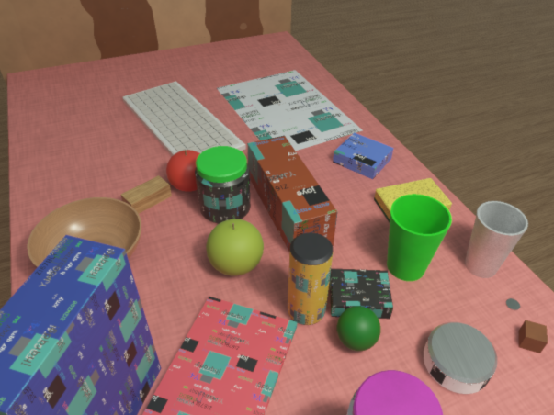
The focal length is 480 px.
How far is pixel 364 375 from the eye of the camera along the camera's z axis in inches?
23.90

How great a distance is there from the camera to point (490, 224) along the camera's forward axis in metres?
0.712

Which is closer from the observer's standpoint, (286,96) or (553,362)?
(553,362)

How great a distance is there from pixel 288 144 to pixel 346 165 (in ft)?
0.445

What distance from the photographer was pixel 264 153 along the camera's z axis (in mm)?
814

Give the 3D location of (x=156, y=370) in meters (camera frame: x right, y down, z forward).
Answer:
(-0.147, 0.199, 0.599)

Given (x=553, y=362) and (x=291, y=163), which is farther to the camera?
(x=291, y=163)

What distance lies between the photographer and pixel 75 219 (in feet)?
2.524

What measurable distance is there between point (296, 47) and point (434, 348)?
93.6cm

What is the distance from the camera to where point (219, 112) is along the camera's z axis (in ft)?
3.440

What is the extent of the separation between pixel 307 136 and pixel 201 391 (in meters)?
0.566

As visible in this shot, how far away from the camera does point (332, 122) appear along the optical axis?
102.4cm

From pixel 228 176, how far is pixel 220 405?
1.054ft

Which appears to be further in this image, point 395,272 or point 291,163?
point 291,163

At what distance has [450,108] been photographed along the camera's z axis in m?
2.483

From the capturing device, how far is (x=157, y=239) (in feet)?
2.541

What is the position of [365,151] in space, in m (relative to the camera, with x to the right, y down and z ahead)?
(0.167, -0.108, 0.905)
